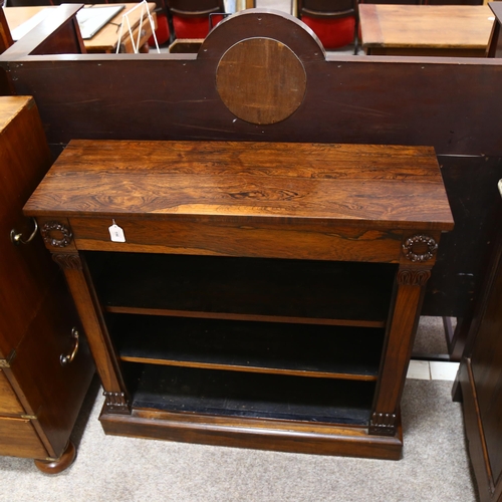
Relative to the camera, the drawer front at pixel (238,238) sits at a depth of 205 cm.
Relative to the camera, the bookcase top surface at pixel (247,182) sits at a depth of 209 cm.
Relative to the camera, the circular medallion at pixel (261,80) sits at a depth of 217 cm.
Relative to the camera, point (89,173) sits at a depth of 215 cm.
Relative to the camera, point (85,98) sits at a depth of 231 cm.
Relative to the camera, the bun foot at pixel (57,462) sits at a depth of 255 cm.
